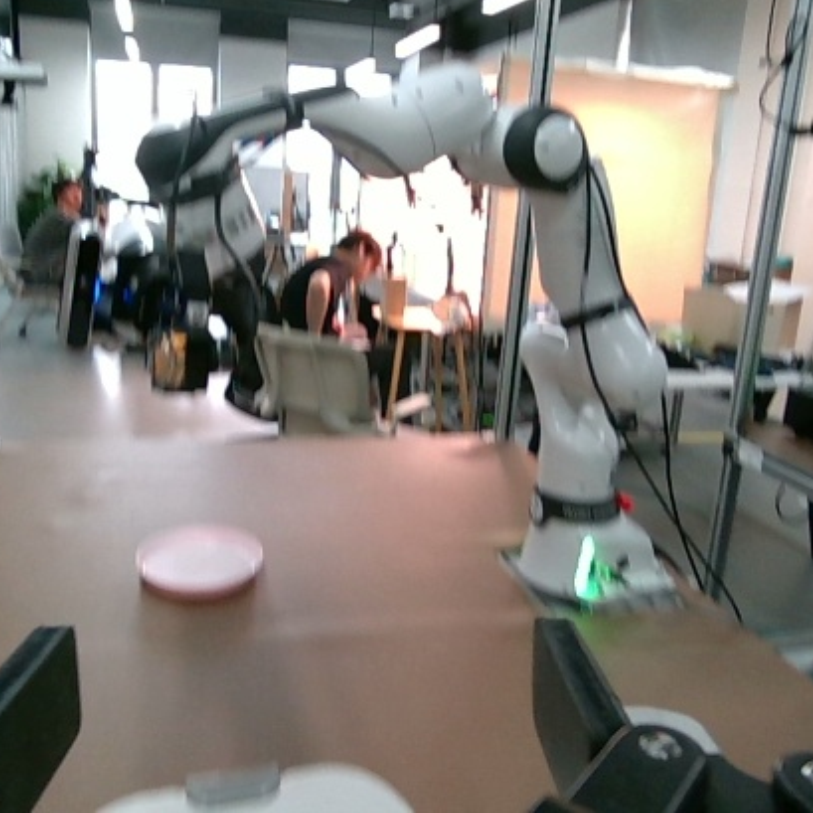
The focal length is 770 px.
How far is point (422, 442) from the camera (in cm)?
181.4
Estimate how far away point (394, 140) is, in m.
0.911
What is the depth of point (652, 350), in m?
1.050
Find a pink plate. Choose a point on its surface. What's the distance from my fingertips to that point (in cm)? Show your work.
Where the fingertips would meet: at (309, 635), depth ≈ 16.4 cm
Pink plate: at (199, 561), depth ≈ 113.5 cm
Ahead = object depth - fingertip depth = 113.5 - 16.4 = 97.1 cm
Right of the fingertips ≈ -22.3 cm
Down from the fingertips ≈ 25.8 cm
Distance = √(ahead² + right² + down²) = √(97.1² + (-22.3)² + 25.8²) = 102.9 cm
